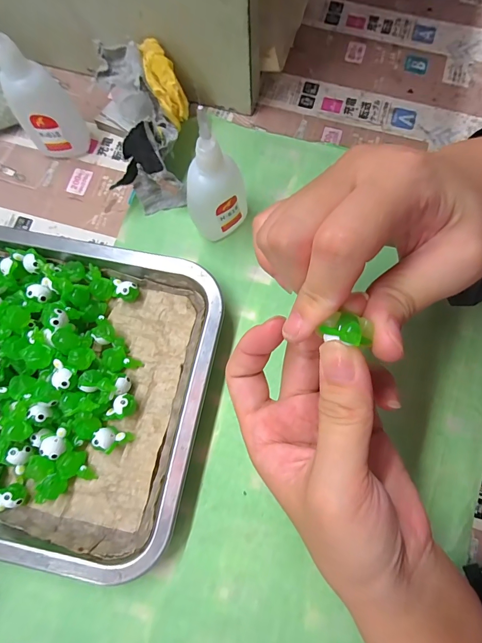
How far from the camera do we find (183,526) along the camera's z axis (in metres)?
0.218

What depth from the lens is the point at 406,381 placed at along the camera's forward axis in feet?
0.760

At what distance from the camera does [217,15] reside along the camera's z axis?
24.8 cm

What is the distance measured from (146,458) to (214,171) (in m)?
0.191

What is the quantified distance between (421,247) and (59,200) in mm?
283

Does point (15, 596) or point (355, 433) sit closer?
point (355, 433)

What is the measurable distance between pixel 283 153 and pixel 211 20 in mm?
96

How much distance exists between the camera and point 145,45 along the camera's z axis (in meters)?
0.277

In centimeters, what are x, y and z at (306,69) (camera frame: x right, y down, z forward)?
(5.9, -21.9, 32.1)

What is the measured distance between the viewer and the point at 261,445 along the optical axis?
0.151 meters

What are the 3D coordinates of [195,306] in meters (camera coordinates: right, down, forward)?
(-0.033, -0.009, 0.260)

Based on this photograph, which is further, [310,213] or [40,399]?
[40,399]

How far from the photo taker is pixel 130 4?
26.5 cm

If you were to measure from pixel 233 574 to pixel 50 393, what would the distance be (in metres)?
0.164

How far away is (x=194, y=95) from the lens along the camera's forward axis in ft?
1.027

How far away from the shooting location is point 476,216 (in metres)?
0.130

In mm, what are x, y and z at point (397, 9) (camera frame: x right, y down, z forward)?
(142, -278, 327)

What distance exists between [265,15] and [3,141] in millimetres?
244

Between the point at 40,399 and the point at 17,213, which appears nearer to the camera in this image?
the point at 40,399

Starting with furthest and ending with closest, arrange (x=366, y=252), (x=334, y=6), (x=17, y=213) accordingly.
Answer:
(x=334, y=6) > (x=17, y=213) > (x=366, y=252)

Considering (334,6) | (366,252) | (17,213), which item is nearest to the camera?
(366,252)

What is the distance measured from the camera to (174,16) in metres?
0.260

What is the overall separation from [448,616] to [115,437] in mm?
203
